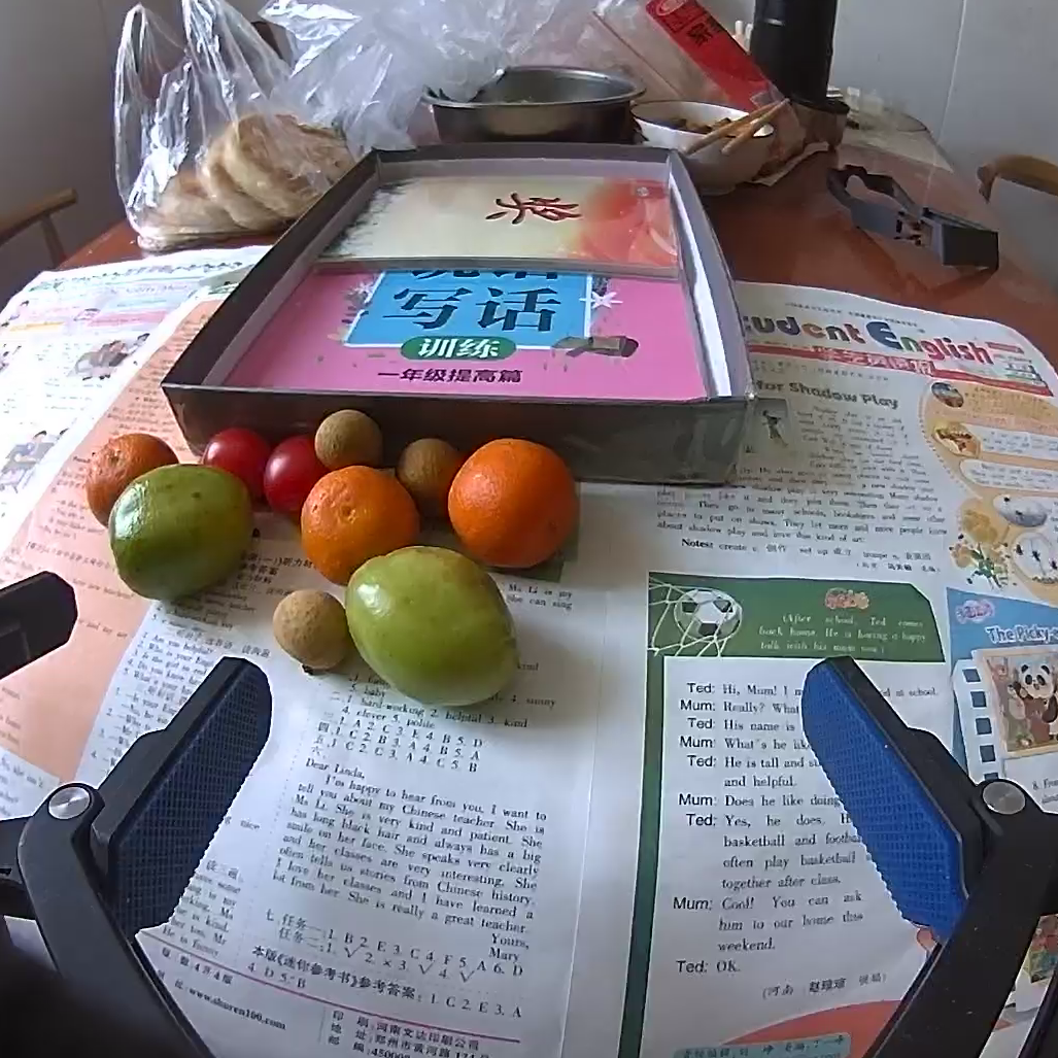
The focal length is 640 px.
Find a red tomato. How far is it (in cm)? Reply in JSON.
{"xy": [294, 470], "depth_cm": 20.8}
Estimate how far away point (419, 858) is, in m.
0.138
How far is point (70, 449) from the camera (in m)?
0.250
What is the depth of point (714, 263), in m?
0.287
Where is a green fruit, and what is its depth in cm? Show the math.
Position in the image: (431, 619)
Edges: (405, 548), (457, 705)
Size in pixels = √((457 − 405)² + (705 − 548)²) = 165 px
Physical size ≈ 4.3 cm
Depth = focal length × physical size / size in pixels = 640 × 4.3 / 165 = 16.7 cm
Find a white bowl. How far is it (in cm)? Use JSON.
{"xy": [711, 168], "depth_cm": 40.5}
